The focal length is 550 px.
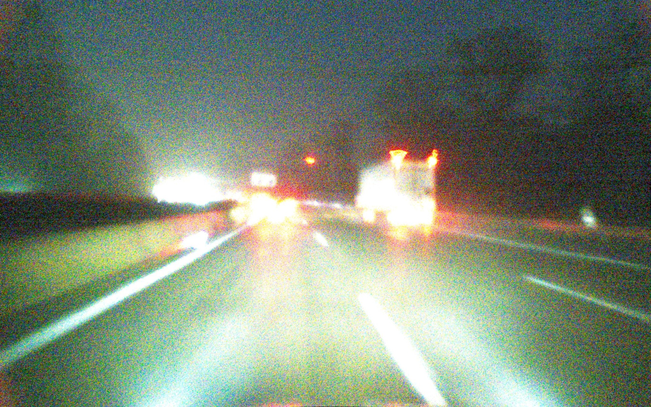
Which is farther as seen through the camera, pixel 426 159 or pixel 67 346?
pixel 426 159

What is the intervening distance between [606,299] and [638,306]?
2.28 feet

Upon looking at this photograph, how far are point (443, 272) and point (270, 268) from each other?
3803 mm

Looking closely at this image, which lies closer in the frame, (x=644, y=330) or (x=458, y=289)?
(x=644, y=330)

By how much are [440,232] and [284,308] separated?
83.6 feet

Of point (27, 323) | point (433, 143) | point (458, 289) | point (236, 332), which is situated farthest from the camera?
point (433, 143)

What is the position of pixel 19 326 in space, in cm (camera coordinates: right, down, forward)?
(-380, 147, 668)

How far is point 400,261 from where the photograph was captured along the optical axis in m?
13.8

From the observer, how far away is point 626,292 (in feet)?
29.9

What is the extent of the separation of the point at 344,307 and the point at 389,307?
67 cm

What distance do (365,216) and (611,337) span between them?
36.5m

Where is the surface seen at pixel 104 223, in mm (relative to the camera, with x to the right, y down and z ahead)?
(-5404, 521, 13077)

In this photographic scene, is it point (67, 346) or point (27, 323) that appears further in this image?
point (27, 323)

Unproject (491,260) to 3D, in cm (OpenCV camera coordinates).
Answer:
(422, 152, 1433)

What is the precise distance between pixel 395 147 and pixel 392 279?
2187cm

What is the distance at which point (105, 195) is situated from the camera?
656 inches

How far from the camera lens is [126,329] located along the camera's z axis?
6627 mm

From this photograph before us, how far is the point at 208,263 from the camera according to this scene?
13.4 metres

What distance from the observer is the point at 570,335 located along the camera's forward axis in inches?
250

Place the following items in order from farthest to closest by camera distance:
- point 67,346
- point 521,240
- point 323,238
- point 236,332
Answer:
point 323,238 > point 521,240 > point 236,332 > point 67,346

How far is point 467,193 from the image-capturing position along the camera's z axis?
32093mm

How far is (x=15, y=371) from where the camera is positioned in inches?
197

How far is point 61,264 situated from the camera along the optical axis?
943 centimetres
